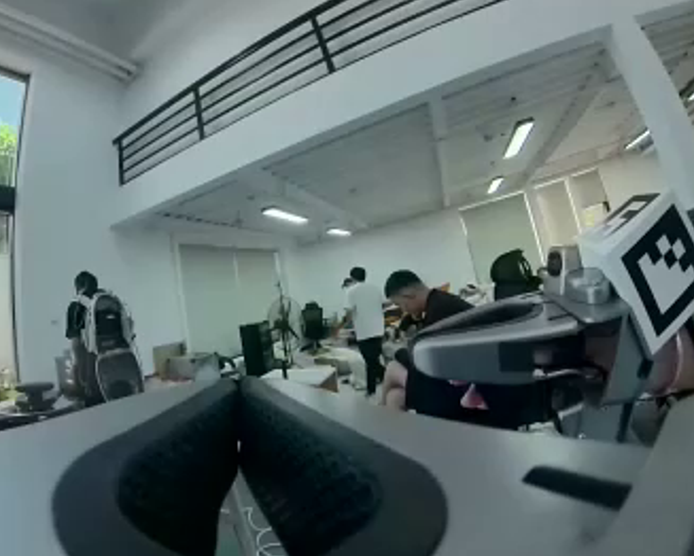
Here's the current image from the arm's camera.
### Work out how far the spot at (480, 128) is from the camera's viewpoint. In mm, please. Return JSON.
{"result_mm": 4008}

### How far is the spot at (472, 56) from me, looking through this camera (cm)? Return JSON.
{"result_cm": 230.8}

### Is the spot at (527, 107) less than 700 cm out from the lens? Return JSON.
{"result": true}

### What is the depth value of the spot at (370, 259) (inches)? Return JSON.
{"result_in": 322.9}

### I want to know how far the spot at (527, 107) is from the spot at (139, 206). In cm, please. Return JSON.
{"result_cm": 514.5}

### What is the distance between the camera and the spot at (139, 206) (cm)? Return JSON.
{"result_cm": 353.7}

